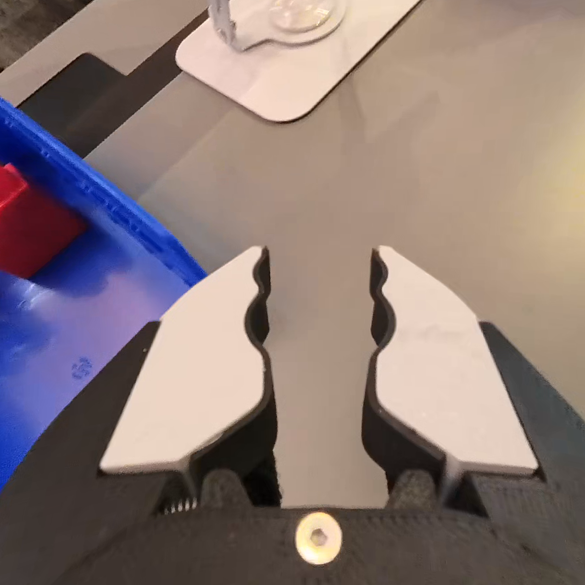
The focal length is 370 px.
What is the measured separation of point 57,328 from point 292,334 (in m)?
0.177

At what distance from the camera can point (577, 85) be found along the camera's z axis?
0.265 meters

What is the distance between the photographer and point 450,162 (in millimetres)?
267

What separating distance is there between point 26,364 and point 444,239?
310 millimetres

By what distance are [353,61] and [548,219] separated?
0.692 feet

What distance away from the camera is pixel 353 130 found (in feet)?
0.972

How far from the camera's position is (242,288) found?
105 mm

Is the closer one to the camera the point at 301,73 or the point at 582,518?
the point at 582,518

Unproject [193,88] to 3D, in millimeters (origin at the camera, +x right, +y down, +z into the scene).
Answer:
(-91, -193, 350)

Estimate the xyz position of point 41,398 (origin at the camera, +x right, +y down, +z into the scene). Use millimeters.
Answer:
(-170, 72, 272)

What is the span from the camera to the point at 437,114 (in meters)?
0.284

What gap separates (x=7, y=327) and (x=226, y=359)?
0.960 ft

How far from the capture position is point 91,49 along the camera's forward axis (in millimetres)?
401

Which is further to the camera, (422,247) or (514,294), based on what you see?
(422,247)

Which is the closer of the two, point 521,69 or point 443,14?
point 521,69

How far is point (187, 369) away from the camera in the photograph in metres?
0.082

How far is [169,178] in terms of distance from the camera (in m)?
0.319
